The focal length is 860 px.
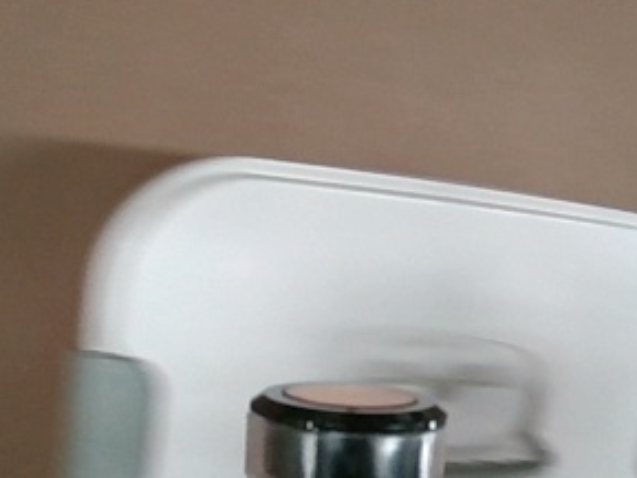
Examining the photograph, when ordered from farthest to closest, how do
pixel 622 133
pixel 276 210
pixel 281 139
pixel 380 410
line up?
pixel 622 133, pixel 281 139, pixel 276 210, pixel 380 410

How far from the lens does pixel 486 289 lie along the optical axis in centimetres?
41.0

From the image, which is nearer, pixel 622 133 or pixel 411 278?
pixel 411 278

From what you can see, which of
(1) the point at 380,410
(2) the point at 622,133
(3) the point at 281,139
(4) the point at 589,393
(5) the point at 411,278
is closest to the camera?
(1) the point at 380,410

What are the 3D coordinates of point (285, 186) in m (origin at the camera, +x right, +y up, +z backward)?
(-0.013, 0.022, -0.366)

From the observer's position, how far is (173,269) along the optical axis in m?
0.35

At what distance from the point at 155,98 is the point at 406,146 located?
6.24 inches

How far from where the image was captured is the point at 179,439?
0.37 meters

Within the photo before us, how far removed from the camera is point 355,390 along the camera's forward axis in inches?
6.25

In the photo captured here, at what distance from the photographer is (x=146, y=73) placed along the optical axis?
0.49 meters

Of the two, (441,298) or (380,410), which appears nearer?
(380,410)

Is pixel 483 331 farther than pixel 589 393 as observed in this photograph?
No

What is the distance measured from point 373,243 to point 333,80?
0.567ft

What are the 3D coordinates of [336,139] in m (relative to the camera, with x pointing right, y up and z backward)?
(0.012, 0.060, -0.533)

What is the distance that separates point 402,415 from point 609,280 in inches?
12.76

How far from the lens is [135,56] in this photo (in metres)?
0.49

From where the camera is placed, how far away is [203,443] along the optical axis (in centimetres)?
37.0

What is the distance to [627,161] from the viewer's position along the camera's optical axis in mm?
610

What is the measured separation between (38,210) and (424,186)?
0.22m

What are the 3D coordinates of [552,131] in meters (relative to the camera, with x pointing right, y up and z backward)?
(0.161, 0.074, -0.583)

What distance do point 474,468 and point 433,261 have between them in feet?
0.32

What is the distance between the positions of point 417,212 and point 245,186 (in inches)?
3.22

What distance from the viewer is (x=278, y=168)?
37.0 centimetres
